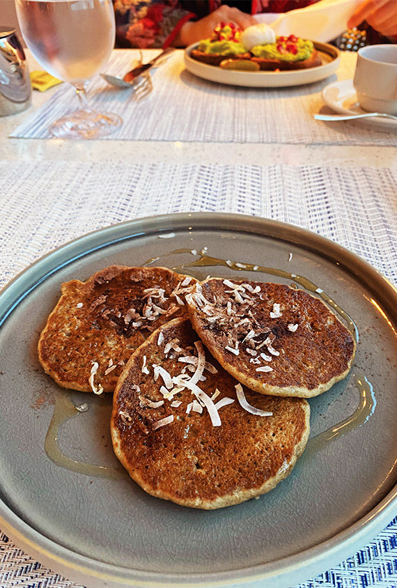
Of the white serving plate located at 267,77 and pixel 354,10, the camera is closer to the white serving plate located at 267,77.
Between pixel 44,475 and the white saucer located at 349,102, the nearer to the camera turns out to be pixel 44,475.
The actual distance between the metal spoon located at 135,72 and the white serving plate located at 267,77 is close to 7.9 in.
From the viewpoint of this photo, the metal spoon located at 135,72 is 39.1 in away.
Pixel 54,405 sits 19.5 in from the camera.
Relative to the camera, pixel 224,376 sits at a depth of 19.6 in.
